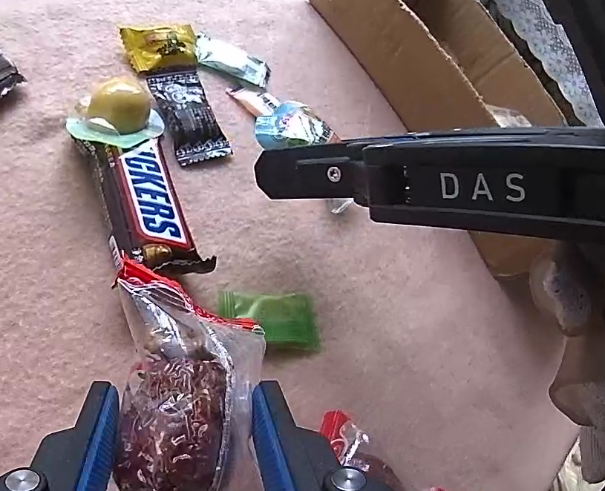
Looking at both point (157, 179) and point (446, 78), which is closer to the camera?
point (157, 179)

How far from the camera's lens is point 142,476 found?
9.6cm

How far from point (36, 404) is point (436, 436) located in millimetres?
186

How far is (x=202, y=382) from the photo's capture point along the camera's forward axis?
11.1cm

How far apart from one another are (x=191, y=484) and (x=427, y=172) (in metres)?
0.09

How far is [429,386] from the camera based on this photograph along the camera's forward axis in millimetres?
223

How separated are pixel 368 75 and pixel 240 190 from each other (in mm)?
163

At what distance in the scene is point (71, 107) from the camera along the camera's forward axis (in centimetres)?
17.7

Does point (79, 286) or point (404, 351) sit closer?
point (79, 286)

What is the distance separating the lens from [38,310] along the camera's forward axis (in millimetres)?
139

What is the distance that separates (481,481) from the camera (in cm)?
22.0

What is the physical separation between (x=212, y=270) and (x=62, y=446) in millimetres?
101

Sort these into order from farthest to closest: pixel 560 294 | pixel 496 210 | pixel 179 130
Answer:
pixel 179 130, pixel 560 294, pixel 496 210

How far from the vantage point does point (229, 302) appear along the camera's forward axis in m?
0.18

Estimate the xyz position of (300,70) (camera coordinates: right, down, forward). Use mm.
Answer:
(3, -109, 272)

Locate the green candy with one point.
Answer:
(272, 318)

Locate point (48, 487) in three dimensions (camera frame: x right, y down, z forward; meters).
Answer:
(-0.044, 0.044, 0.065)

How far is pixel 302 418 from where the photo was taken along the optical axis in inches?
6.99
